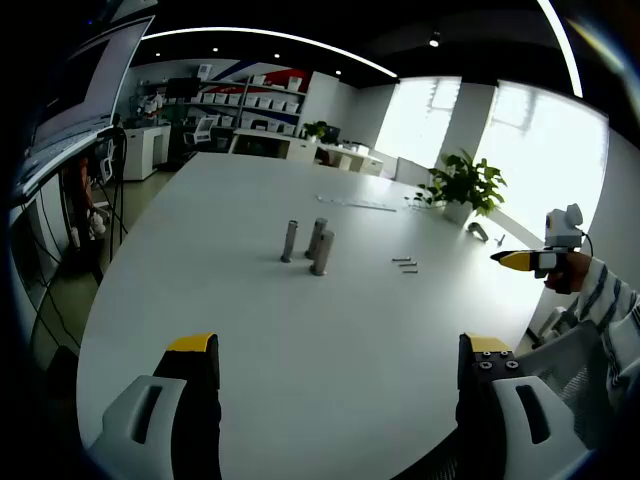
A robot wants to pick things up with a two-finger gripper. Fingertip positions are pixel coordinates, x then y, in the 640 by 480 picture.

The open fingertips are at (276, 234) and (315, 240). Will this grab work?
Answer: No

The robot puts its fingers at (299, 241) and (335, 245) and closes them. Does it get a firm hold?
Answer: Yes

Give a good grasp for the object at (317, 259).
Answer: [[306, 238], [333, 248]]

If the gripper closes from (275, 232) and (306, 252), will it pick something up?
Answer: Yes

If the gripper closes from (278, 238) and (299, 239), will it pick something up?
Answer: Yes

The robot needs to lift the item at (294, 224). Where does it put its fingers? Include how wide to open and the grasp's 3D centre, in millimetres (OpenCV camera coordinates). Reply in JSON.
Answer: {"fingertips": [[277, 240], [300, 242]], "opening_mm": 34, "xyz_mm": [-68, -5, 304]}

